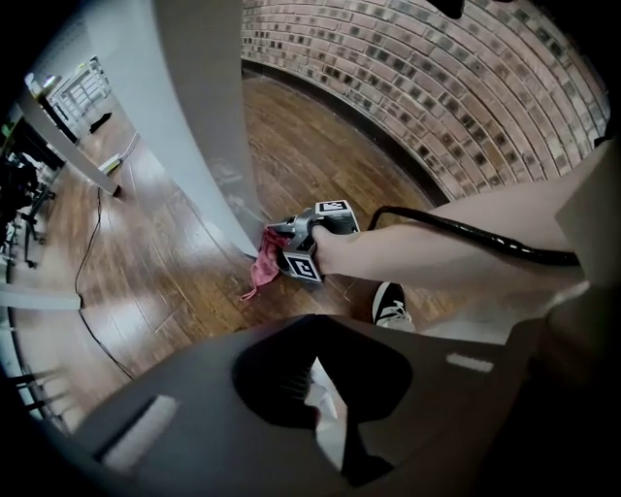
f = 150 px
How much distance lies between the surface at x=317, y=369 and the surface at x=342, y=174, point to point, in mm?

roughly 666 mm

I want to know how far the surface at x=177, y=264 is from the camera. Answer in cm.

Somewhere near 33.3 cm.

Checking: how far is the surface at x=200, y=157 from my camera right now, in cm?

The camera is 6.8 cm from the surface at x=200, y=157.

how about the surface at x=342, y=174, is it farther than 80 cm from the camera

no

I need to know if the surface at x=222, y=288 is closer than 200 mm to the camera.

no

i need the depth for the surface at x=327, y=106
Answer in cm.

About 65.8 cm from the camera.

